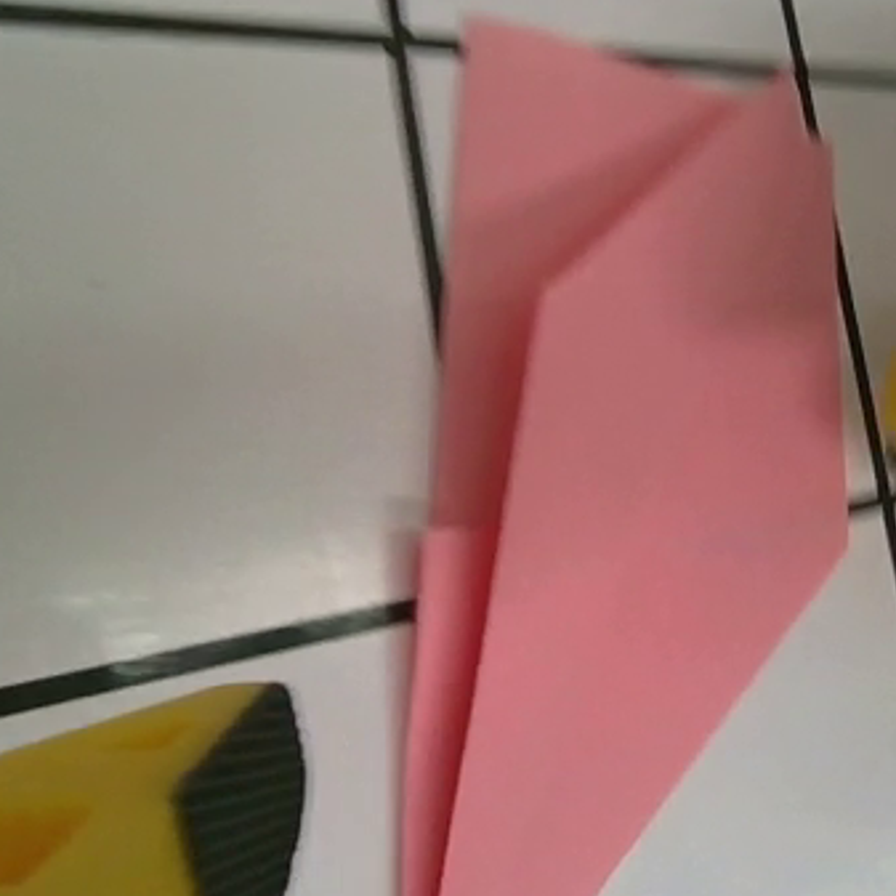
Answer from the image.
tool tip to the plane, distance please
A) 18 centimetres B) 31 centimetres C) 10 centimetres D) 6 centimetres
C) 10 centimetres
